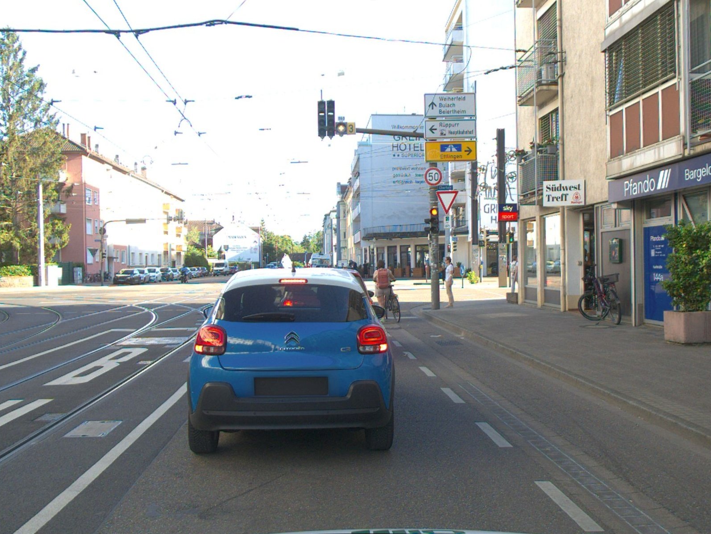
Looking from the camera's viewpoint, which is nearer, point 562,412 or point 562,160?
point 562,412

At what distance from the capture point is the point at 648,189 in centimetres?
1322

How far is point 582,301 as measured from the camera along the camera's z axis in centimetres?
1625

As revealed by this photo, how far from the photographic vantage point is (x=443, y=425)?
703cm

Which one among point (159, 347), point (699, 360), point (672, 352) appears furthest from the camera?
point (159, 347)

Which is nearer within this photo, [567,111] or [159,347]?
[159,347]

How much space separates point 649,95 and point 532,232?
1027 centimetres

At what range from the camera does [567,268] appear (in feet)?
62.0

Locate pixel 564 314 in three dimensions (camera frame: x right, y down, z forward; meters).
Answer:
(5.22, 1.14, 17.81)

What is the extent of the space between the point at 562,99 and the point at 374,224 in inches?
2171

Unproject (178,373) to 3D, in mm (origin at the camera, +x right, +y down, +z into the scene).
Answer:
(-2514, 1442, 10256)

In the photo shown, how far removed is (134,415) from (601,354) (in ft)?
22.1

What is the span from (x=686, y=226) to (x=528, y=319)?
5886 mm

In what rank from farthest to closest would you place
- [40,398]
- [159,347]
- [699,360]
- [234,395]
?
1. [159,347]
2. [699,360]
3. [40,398]
4. [234,395]

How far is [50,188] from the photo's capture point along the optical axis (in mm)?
60503

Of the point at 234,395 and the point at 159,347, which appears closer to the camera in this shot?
the point at 234,395

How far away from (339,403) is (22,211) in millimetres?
70999

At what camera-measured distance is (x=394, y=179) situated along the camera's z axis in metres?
74.1

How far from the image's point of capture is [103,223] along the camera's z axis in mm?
75418

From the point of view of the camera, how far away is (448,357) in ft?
40.1

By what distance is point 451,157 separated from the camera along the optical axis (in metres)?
23.2

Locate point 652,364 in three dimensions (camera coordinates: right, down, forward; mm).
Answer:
(3943, 1229, 9449)

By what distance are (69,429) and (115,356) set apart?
5521 mm
